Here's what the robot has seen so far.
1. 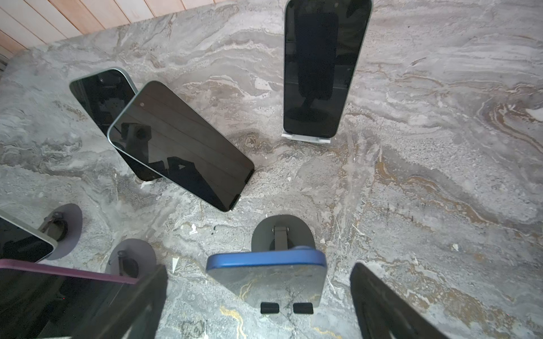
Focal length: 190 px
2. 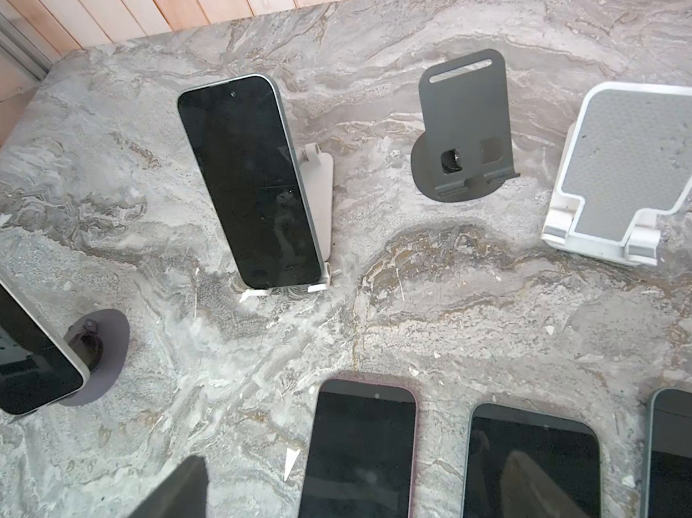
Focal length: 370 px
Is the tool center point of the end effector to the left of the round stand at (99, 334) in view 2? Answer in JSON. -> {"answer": false}
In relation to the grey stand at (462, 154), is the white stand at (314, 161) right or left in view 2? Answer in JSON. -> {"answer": "left"}
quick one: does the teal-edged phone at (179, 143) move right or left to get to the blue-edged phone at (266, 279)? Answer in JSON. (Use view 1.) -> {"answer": "right"}
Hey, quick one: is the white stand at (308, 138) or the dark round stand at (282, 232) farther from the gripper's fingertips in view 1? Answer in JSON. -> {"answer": "white stand"}
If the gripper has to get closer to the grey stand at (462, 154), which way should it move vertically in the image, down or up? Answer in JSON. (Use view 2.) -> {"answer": "up"}
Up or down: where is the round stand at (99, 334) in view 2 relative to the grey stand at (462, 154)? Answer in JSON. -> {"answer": "down"}
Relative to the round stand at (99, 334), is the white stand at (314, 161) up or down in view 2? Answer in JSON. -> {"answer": "up"}
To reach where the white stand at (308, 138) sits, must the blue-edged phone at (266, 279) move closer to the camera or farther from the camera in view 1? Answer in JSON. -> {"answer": "farther"}
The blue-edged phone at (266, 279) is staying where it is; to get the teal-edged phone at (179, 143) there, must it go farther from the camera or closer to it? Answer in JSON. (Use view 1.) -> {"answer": "closer"}
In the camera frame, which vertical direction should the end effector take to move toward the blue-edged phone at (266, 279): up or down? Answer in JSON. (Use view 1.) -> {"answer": "down"}
